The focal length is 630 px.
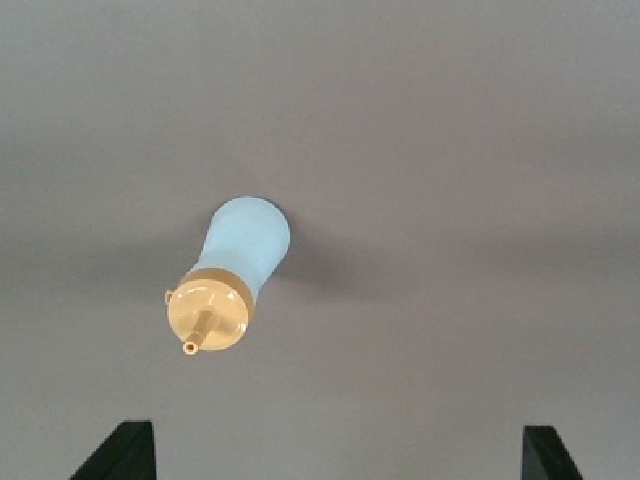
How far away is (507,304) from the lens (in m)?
0.57

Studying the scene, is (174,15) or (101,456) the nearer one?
(101,456)

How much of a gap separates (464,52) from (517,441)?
1.267 ft

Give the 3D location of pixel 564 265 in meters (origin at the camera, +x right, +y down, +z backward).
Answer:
(0.221, 0.023, -0.549)

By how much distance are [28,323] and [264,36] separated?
354mm

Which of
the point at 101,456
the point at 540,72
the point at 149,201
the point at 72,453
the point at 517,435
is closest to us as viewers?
the point at 101,456

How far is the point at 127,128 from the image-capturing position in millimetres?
545

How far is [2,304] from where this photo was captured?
0.62 meters

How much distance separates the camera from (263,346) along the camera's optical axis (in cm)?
60.9

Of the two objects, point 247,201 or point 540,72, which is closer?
point 540,72

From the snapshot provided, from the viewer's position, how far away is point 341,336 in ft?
1.96

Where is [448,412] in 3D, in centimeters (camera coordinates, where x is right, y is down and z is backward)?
(12.7, 17.0, -61.6)

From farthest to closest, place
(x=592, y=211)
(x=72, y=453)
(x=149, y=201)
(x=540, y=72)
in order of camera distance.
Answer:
(x=72, y=453), (x=149, y=201), (x=592, y=211), (x=540, y=72)

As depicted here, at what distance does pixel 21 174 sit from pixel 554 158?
0.46 metres

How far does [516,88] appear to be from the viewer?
0.50 meters

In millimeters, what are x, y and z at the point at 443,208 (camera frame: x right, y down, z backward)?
(108, -28, -541)

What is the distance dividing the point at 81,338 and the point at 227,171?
0.733 ft

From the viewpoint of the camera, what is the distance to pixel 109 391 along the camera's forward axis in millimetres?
643

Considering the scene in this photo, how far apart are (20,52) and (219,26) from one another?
0.17 metres

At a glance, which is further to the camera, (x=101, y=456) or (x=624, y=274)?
(x=624, y=274)

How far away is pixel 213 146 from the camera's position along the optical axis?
54.2 centimetres

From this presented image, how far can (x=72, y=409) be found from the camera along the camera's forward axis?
2.147 ft

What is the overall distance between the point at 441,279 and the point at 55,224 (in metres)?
0.35
